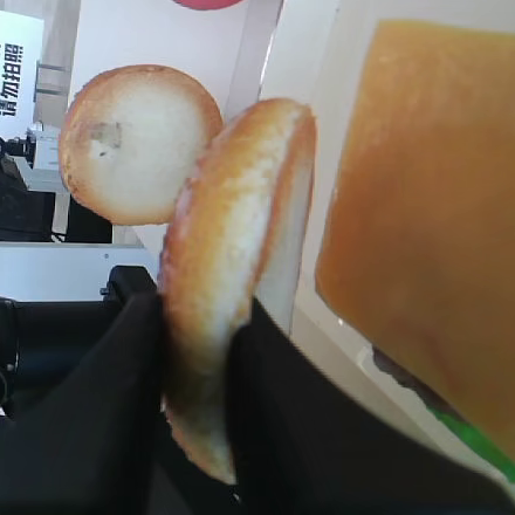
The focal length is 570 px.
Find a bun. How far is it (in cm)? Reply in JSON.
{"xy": [234, 237], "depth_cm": 10.5}
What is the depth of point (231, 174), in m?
0.11
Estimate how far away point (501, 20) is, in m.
0.19
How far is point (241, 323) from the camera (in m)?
0.10
